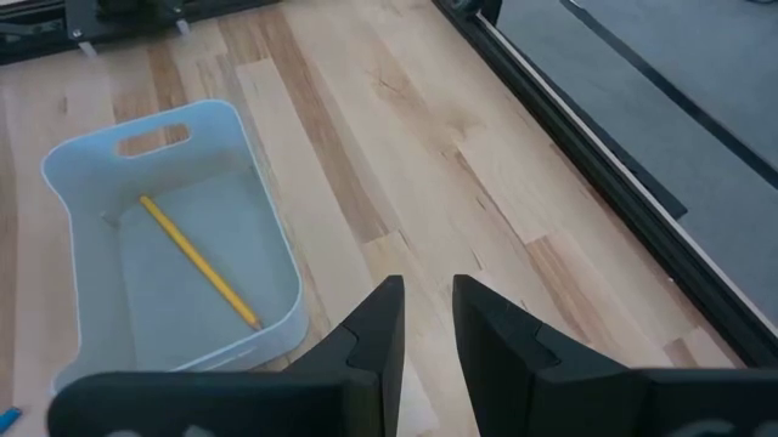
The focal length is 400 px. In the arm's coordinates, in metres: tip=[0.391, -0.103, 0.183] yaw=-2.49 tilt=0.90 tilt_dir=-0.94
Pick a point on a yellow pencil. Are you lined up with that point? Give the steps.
Yellow pencil: pixel (199, 264)
Going straight down, the gripper lands at: (395, 391)
Offset right in the image ≈ -0.158 m
Offset up in the image ≈ 0.093 m
Image right, in the arm's axes = (cos(yaw), sin(yaw)) = (cos(-2.49), sin(-2.49)) = (-0.795, -0.606)
Image up, in the arm's axes = (-sin(yaw), cos(yaw)) = (0.606, -0.795)
Move = offset right * image right + offset up * image up = -0.158 * (-0.795, -0.606) + 0.093 * (0.606, -0.795) = (0.182, 0.022) m
Target = tip + move = (0.391, -0.103) + (0.182, 0.022) = (0.573, -0.081) m
Length of the move = sqrt(0.182^2 + 0.022^2) = 0.183 m
Lined up (within 0.02 m)? 0.183 >= 0.02, so no
